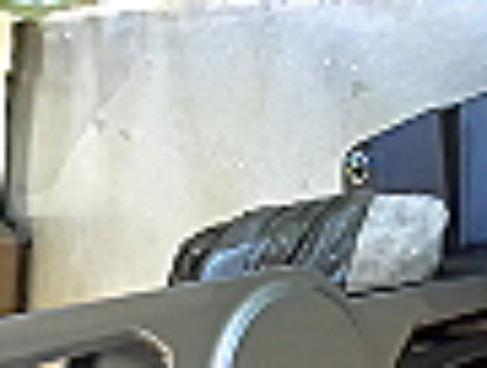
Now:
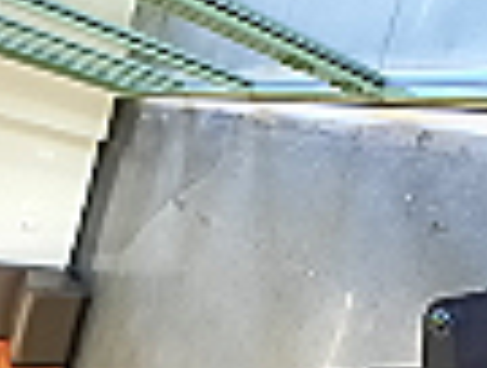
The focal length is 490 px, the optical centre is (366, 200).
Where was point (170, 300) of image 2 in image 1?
[106, 226]
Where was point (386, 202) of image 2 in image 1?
[305, 72]
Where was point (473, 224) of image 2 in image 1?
[396, 74]
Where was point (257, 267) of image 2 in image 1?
[185, 173]
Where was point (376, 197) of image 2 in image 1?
[294, 69]
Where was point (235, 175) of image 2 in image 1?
[149, 79]
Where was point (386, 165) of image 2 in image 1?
[301, 30]
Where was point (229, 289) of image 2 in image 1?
[162, 202]
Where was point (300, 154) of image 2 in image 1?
[211, 40]
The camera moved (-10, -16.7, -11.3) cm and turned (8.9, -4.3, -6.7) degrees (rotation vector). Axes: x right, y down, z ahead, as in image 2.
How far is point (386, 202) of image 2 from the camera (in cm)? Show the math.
Same point in image 1: (305, 72)
Lens distortion: small
Corrected for the turn = (305, 72) rotated by (-8.9, 4.3, 6.7) degrees = (354, 147)
Disparity in y = 147 − 202 = -55 px
Pixels from centre = 147 − 200 = -53 px
Depth = (focal length × move down − pixels from centre × move ahead) / disparity = (490 × (-16.7) − (-53) × (-11.3)) / (-55) = (-8183 − 598.9) / (-55) = -8781.9 / (-55) = 159.7 cm
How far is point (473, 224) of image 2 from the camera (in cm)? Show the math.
Same point in image 1: (396, 74)
Lens distortion: small
Corrected for the turn = (396, 74) rotated by (-8.9, 4.3, 6.7) degrees = (442, 158)
Disparity in y = 158 − 224 = -66 px
Pixels from centre = 158 − 200 = -42 px
Depth = (focal length × move down − pixels from centre × move ahead) / disparity = (490 × (-16.7) − (-42) × (-11.3)) / (-66) = (-8183 − 474.6) / (-66) = -8657.6 / (-66) = 131.2 cm
